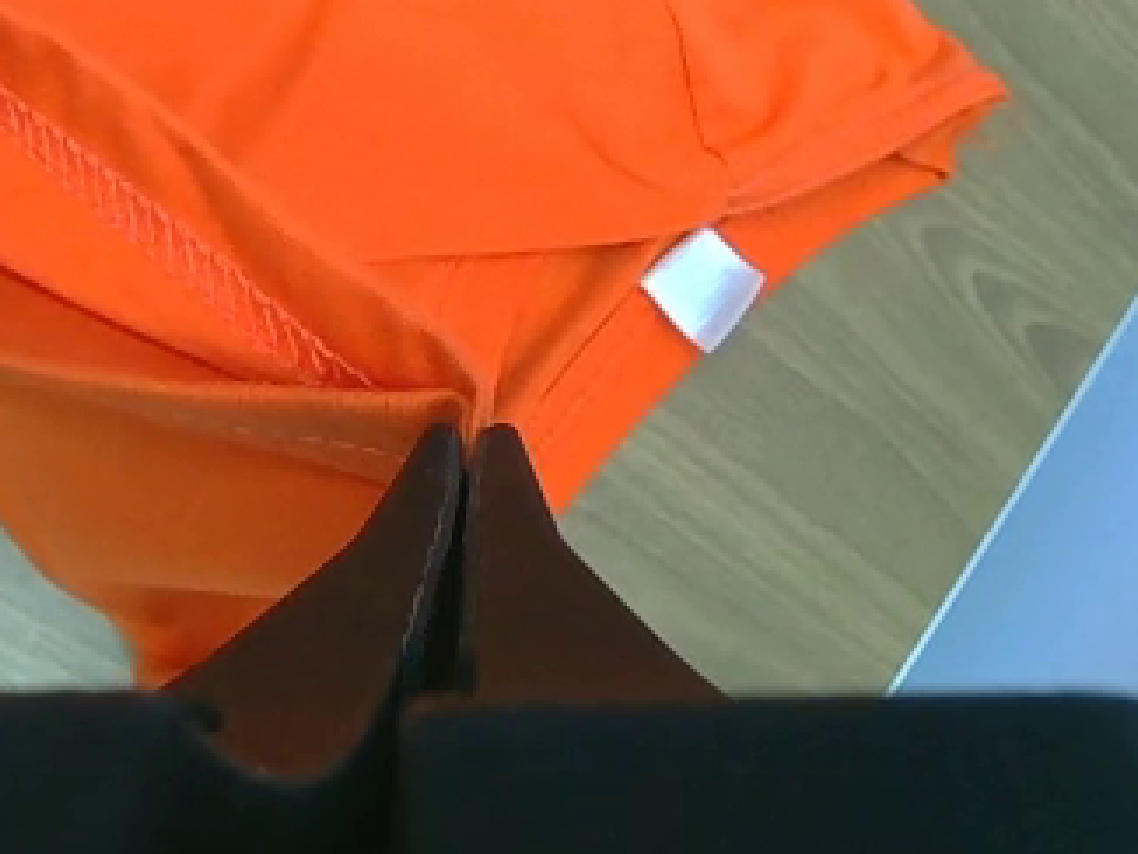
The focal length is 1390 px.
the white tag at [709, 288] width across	2.6 cm
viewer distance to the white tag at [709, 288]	37.1 cm
